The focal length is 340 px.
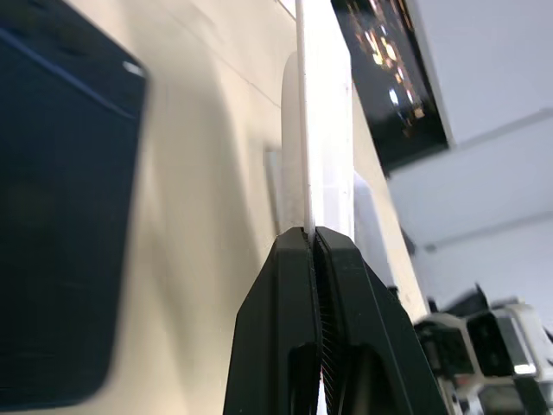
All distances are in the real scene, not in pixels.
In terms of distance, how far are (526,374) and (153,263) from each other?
228 mm

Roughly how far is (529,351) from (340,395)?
0.677ft

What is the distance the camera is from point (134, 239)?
158 millimetres

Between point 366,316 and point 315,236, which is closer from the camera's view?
point 366,316

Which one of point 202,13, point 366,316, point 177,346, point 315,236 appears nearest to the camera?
point 366,316

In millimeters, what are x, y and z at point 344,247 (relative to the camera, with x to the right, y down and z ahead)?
(16, 9, 79)

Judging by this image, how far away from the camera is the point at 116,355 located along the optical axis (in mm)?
127

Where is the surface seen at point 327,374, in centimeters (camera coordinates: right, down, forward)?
(1.0, 3.2, 6.6)

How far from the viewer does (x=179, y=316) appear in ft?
0.551

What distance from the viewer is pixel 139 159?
0.173 m

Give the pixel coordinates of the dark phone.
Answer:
(60, 217)

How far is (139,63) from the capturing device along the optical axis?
0.651 feet

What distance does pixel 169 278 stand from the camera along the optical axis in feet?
0.561

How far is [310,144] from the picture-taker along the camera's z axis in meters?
0.095

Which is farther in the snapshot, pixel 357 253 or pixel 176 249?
pixel 176 249

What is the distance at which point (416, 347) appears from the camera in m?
0.060

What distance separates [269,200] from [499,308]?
0.598 ft
